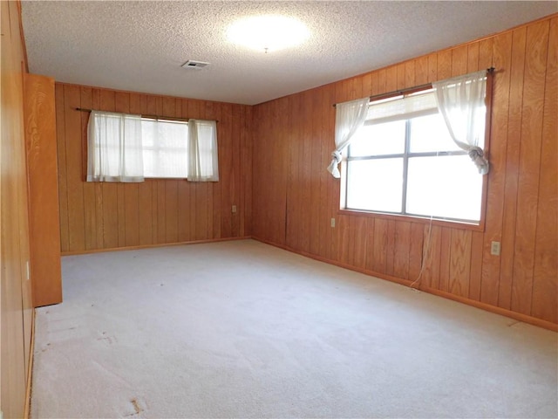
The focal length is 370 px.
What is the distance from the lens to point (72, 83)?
5055 mm

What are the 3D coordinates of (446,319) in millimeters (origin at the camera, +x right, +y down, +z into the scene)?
(1347, 878, 2990)

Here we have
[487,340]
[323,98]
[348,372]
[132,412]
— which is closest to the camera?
[132,412]

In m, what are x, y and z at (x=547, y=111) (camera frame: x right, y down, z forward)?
(2.03, -0.74, 2.81)

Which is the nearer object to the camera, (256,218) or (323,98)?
(323,98)

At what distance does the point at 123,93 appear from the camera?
18.0ft

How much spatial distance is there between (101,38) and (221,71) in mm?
1359

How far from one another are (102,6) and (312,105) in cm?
299

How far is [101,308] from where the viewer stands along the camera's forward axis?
316cm

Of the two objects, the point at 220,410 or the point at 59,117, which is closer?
the point at 220,410

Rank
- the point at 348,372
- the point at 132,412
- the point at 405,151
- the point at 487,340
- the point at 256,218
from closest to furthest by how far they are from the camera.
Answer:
the point at 132,412 → the point at 348,372 → the point at 487,340 → the point at 405,151 → the point at 256,218

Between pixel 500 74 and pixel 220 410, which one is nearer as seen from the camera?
pixel 220 410

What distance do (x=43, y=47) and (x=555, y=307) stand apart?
4.95 metres

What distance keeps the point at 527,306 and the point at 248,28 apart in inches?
125

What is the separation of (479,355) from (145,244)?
4819mm

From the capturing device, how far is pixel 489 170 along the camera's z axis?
10.4 feet

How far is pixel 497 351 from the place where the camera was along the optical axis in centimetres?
244

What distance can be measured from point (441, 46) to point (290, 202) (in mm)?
2969

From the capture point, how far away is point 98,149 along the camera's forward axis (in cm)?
527

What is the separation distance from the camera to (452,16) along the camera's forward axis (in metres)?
2.76

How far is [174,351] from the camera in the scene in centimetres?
241

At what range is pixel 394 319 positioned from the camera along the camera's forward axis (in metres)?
2.99

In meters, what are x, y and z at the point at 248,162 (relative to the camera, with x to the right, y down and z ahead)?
(-0.54, -0.83, 6.67)
